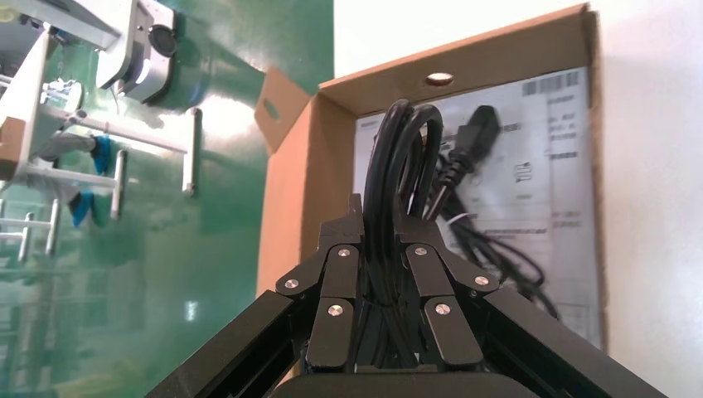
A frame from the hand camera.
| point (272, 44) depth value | 173 centimetres |
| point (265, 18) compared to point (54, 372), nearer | Point (265, 18) |
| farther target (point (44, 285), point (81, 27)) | Point (44, 285) |
